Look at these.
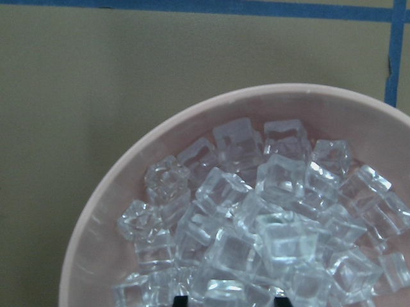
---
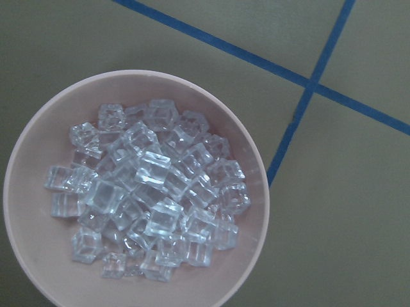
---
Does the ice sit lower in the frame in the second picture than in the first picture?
no

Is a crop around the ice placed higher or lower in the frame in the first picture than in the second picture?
lower

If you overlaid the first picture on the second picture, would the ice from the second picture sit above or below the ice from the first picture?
above

